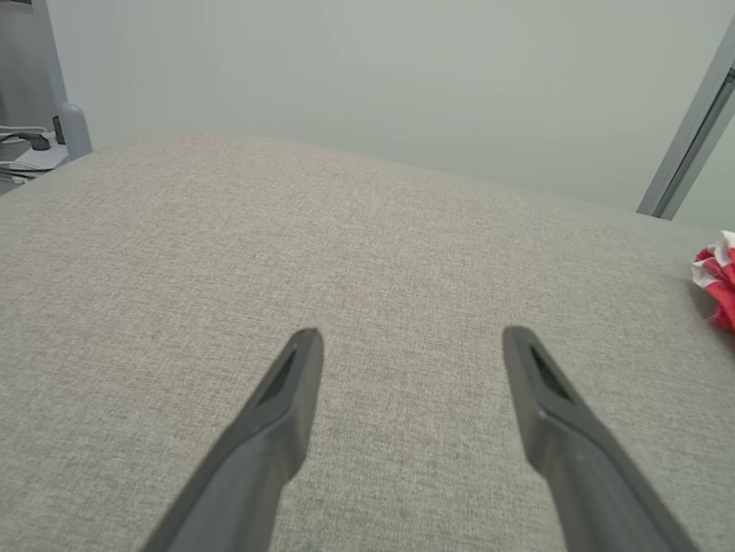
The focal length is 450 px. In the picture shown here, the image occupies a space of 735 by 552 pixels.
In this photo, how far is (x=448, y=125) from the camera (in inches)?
26.92

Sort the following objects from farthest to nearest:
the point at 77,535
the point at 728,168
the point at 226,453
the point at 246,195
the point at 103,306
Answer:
the point at 728,168 > the point at 246,195 > the point at 103,306 > the point at 77,535 > the point at 226,453

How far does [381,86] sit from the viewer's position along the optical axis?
0.675m

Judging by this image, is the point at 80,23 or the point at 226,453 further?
the point at 80,23

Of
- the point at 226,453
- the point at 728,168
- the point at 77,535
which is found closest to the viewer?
the point at 226,453

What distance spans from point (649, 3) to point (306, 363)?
680mm

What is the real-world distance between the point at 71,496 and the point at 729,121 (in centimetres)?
80.0

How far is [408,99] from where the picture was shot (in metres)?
0.677

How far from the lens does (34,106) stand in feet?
4.596

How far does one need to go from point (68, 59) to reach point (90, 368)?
0.763 metres

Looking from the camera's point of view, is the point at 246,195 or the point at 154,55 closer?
the point at 246,195

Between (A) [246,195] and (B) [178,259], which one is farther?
(A) [246,195]

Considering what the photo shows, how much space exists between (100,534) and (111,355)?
7.9cm

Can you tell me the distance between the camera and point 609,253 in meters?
0.324

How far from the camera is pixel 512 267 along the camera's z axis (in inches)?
11.50

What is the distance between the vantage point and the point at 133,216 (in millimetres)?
308

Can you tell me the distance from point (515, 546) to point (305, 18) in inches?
26.90

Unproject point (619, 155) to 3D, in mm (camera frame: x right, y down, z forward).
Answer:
(376, -181, 647)

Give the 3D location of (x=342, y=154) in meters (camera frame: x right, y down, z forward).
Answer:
(-0.025, -0.118, 0.453)

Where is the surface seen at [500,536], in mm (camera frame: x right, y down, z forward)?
(47, 94, 159)

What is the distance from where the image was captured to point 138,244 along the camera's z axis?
282 mm

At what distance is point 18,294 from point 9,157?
118.6 centimetres

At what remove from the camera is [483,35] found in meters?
0.604
